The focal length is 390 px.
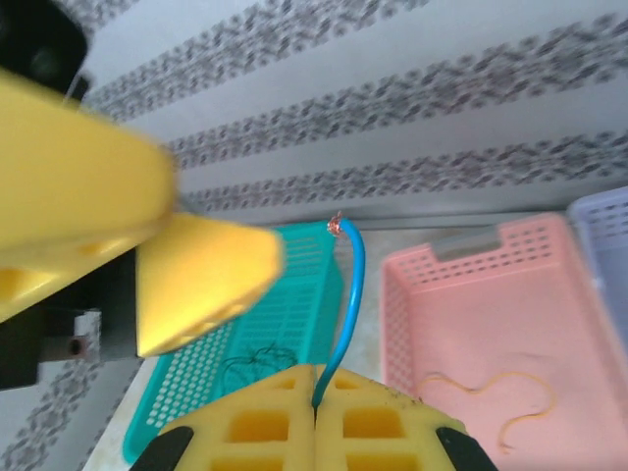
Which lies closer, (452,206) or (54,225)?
(54,225)

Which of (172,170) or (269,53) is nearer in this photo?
(172,170)

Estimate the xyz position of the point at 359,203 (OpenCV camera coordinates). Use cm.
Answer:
(8.0, -6.4, 68.3)

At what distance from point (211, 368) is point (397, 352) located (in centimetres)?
32.1

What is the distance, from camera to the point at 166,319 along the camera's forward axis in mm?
137

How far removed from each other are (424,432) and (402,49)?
0.444 meters

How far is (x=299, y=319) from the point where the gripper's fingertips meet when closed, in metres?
0.527

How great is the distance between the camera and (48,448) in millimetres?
681

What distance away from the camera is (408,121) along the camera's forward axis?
0.502 metres

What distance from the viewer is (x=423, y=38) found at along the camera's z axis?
1.337 ft

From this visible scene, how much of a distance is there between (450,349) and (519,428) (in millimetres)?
107

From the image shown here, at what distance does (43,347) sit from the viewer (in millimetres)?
121

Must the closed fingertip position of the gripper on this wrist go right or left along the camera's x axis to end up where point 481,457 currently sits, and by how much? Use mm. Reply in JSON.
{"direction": "right", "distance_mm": 24}

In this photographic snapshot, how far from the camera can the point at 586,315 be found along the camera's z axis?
39.9cm

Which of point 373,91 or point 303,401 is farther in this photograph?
point 373,91

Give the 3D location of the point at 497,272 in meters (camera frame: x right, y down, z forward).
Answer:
(0.231, 0.041, 0.484)

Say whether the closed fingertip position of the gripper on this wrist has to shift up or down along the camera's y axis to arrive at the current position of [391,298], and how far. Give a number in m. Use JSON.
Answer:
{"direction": "down", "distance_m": 0.038}

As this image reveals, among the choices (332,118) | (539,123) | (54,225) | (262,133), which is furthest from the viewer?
(262,133)

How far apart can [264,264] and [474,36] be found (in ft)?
1.243

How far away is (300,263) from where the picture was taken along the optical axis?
0.636 m

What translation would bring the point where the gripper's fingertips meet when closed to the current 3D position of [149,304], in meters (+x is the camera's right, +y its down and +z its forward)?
(-0.061, -0.012, 0.047)

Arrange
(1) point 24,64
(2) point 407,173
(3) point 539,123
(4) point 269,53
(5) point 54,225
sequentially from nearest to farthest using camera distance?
1. (5) point 54,225
2. (1) point 24,64
3. (3) point 539,123
4. (4) point 269,53
5. (2) point 407,173

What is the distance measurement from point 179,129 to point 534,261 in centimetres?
59.7

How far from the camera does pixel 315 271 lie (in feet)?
2.096

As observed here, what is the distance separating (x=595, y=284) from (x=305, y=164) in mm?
434

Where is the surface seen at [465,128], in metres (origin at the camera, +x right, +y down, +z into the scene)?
(0.189, -0.139, 0.480)

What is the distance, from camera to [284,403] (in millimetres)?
72
